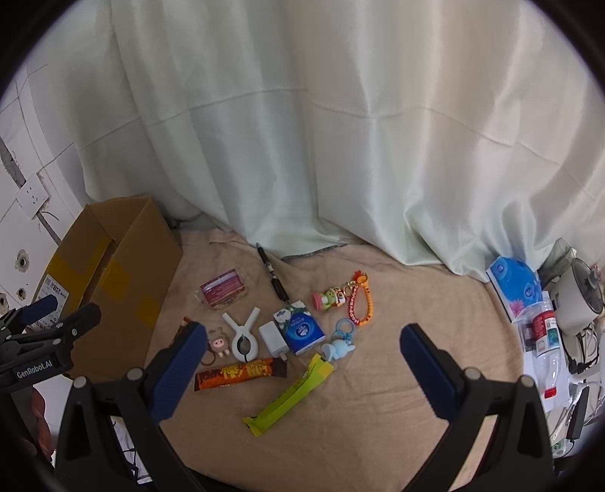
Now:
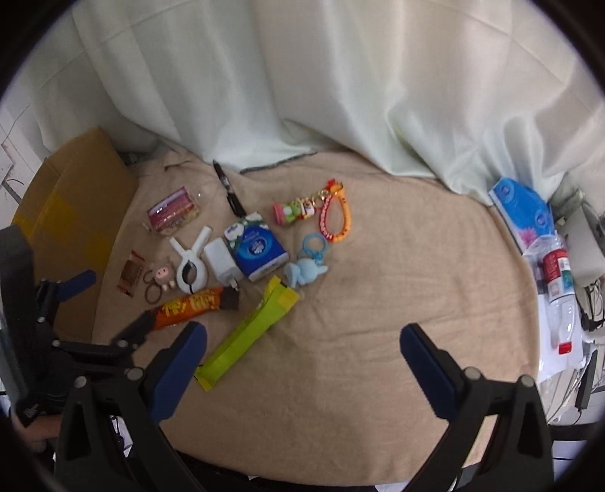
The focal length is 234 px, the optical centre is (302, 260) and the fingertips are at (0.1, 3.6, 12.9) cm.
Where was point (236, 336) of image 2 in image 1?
[286, 397]
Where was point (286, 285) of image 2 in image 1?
[324, 360]
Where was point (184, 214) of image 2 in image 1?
[236, 294]
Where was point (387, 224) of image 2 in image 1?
[400, 308]
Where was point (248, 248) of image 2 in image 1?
[295, 330]
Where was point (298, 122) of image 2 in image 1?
[333, 222]
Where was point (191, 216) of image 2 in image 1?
[241, 295]
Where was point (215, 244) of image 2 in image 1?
[268, 325]
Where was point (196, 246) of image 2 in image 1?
[248, 323]
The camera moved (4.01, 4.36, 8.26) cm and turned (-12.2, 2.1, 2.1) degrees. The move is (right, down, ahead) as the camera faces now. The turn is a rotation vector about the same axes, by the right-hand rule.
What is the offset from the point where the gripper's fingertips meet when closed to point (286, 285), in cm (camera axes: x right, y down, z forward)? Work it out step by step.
In image 1: (324, 360)
Lens distortion: too large to triangulate
Depth ≈ 24.3 cm
Right of the camera = (x − centre x) × depth ÷ focal length = (286 − 302) × 24.3 ÷ 234 = -1.7 cm
Down from the camera = (y − centre y) × depth ÷ focal length = (285 − 260) × 24.3 ÷ 234 = 2.6 cm
From the fingertips = (right, down, depth) − fingertips = (-1.7, 2.6, 24.3) − (0.1, 3.6, 12.9) = (-1.8, -1.0, 11.4) cm
Between the fingers? no
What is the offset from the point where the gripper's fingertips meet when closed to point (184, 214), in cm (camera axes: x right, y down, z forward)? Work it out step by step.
In image 1: (236, 294)
Lens distortion: too large to triangulate
Depth ≈ 28.8 cm
Right of the camera ≈ -16.2 cm
Down from the camera ≈ -6.3 cm
From the fingertips = (right, down, depth) − fingertips = (-16.2, -6.3, 28.8) − (0.1, 3.6, 12.9) = (-16.3, -9.9, 15.9) cm
Between the fingers? no
